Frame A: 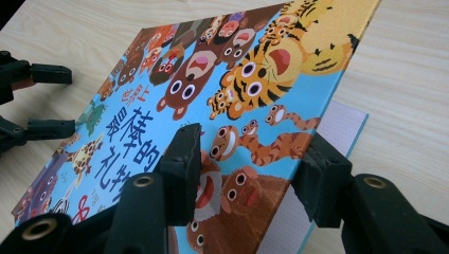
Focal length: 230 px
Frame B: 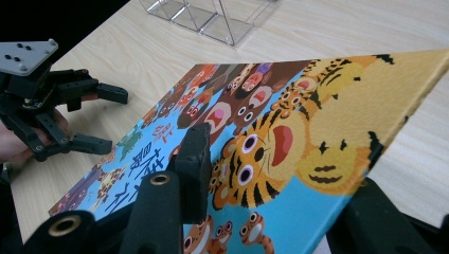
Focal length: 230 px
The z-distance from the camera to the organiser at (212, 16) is 15 inches.
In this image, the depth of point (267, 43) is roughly 12 inches.
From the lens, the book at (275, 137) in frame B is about 3 inches away.
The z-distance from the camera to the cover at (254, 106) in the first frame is 4 inches.
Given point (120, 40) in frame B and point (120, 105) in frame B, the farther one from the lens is point (120, 40) in frame B.
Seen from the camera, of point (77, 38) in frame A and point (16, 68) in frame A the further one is point (77, 38) in frame A.
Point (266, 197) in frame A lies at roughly 3 inches from the camera.
